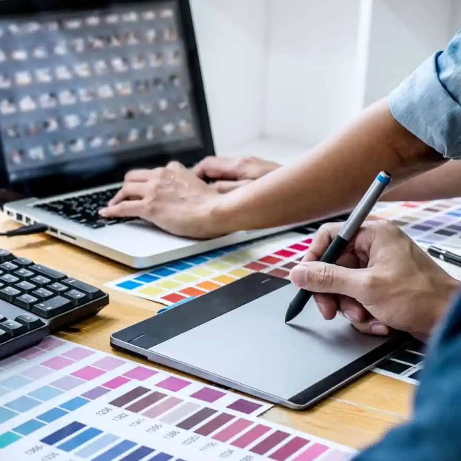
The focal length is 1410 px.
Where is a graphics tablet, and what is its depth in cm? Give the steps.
Location: (258, 342)
Edges: (113, 335), (406, 344)
Size in pixels = √((406 - 113)² + (344 - 335)²) = 293 px
Physical size ≈ 23.9 cm
Depth = focal length × physical size / size in pixels = 1410 × 23.9 / 293 = 115.0 cm
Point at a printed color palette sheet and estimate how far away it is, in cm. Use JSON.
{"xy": [79, 415], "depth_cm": 105.5}
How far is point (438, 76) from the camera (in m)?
1.291
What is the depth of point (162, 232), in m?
1.398
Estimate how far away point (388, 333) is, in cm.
116.2
